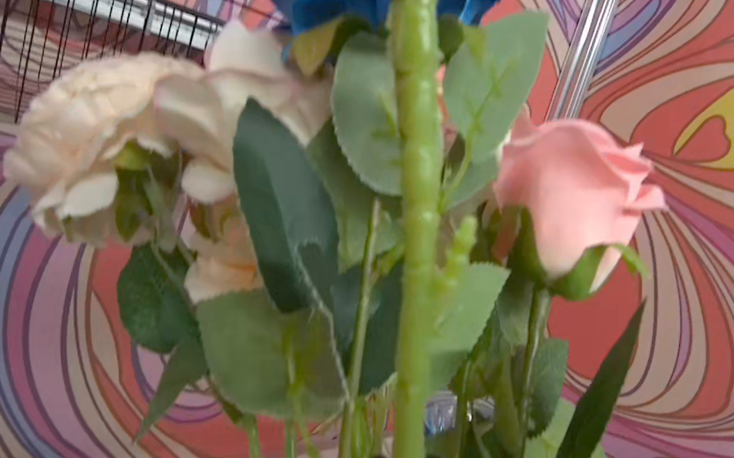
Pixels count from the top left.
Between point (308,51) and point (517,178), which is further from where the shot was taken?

point (517,178)

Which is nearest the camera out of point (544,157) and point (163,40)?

point (544,157)

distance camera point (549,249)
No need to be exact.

18 centimetres

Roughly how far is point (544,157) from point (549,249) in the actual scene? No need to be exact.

3 centimetres

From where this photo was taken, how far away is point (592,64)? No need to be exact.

75 centimetres

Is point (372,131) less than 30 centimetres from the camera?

yes

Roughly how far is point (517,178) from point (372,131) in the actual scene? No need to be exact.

7 centimetres

